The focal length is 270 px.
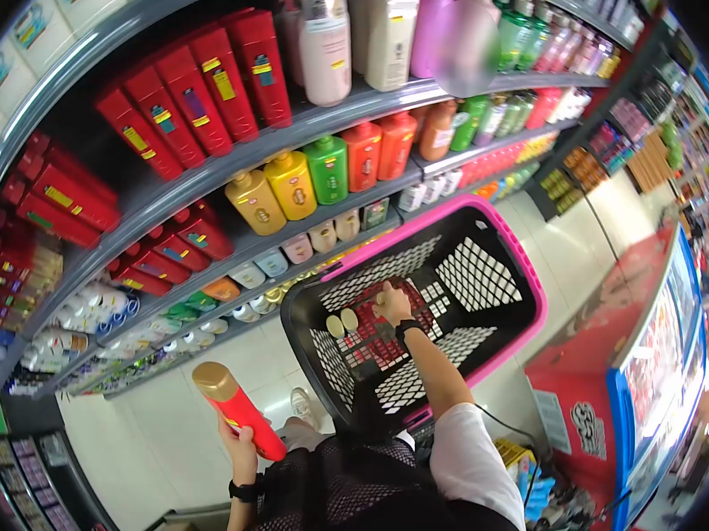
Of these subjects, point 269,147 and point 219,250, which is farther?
point 219,250

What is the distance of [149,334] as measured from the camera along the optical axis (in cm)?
81.5

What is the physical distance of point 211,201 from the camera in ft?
1.847

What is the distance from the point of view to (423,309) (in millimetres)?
960

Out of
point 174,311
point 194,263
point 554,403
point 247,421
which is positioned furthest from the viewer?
point 554,403

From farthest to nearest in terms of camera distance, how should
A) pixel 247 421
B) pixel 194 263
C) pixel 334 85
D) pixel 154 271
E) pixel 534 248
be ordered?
pixel 534 248 > pixel 194 263 > pixel 154 271 > pixel 334 85 > pixel 247 421

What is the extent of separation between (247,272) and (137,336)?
54.1 cm

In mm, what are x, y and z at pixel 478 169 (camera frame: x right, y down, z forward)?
(516, -403, 997)

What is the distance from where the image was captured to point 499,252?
63.8 cm

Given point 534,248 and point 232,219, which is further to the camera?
point 534,248

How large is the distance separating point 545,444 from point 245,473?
5.717 ft

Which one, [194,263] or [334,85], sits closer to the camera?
[334,85]

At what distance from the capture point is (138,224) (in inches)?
13.56

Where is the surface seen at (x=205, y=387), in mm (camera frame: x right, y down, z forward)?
(-183, 150, 274)

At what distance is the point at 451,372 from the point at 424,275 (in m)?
0.624

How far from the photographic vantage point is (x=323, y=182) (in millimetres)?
597

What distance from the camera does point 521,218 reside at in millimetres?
1589

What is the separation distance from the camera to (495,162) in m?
1.014

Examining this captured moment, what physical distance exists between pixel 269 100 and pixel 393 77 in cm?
20.9

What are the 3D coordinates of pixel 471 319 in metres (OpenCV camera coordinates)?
(0.396, 0.180, 0.845)

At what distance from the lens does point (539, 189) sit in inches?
59.58

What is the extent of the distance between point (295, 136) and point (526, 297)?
636 mm

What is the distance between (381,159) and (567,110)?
1.147 metres
